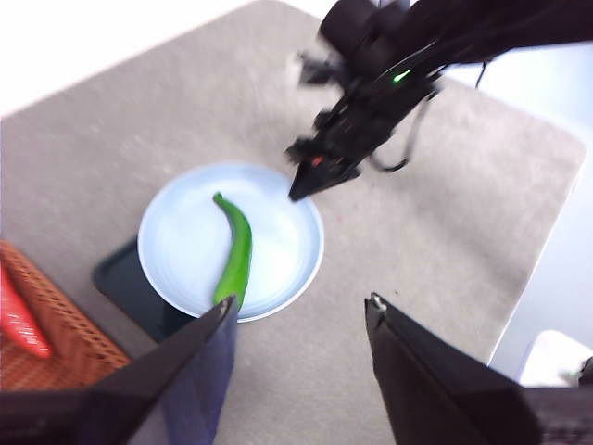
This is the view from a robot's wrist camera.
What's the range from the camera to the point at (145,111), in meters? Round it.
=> Depth: 0.72 meters.
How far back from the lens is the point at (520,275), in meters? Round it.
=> 0.57 meters, roughly.
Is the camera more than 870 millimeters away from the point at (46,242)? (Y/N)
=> N
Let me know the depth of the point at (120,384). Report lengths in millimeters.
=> Close to 80 millimeters.
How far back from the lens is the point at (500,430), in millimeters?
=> I'd estimate 61 millimeters.
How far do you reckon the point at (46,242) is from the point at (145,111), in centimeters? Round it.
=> About 29 centimeters.
